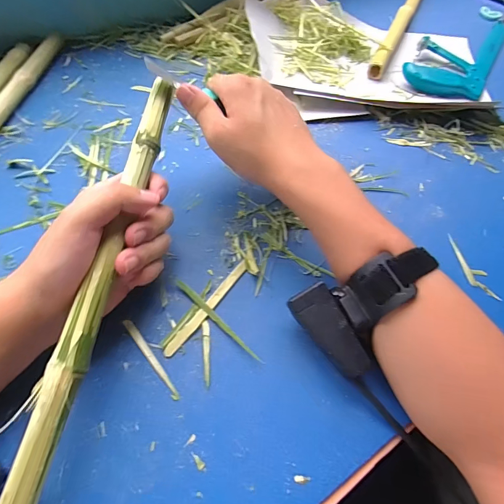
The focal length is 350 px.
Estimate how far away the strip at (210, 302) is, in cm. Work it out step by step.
Endpoints: (245, 263), (164, 357)
Real size ≈ 10.3 cm
Size in the image = √((245 - 164)² + (357 - 263)²) = 124 px
Depth = focal length · real size / size in the image = 350 · 10.3 / 124 = 29.1 cm
